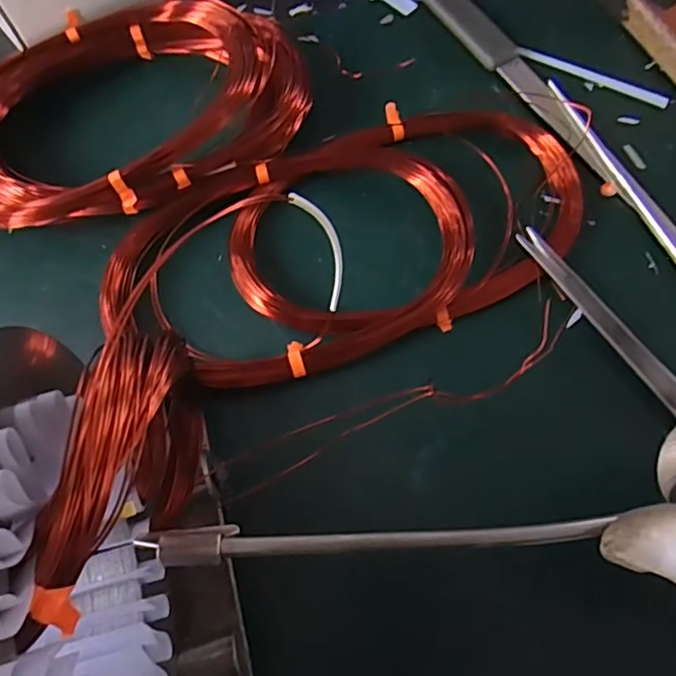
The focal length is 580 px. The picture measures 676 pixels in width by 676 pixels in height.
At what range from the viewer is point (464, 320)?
320mm

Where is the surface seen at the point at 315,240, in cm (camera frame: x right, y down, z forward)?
(-1.4, -5.9, 34.6)

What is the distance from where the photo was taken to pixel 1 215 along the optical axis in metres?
0.349

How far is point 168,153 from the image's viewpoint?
13.21 inches

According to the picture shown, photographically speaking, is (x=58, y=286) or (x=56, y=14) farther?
(x=56, y=14)

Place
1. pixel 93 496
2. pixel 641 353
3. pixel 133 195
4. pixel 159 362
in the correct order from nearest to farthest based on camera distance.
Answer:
pixel 93 496 < pixel 159 362 < pixel 641 353 < pixel 133 195

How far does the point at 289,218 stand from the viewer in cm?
35.1

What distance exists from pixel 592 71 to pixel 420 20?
0.402ft

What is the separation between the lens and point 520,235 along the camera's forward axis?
329mm

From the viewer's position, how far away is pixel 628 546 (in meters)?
0.173

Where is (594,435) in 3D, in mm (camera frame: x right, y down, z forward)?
(134, 51, 301)

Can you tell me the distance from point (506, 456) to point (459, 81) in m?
0.246

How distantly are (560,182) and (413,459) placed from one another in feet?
0.603

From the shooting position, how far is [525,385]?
0.998 feet

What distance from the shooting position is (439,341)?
319 mm

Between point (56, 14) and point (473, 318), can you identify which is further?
point (56, 14)

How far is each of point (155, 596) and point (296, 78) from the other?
11.61 inches

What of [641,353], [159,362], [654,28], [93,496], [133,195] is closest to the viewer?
[93,496]

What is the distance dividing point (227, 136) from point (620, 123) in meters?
0.248

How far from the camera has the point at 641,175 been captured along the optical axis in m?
0.354

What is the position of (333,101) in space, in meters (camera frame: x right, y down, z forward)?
(-0.003, -0.154, 0.375)

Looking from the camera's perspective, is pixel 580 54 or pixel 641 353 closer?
pixel 641 353

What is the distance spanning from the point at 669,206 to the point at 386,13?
0.233 meters
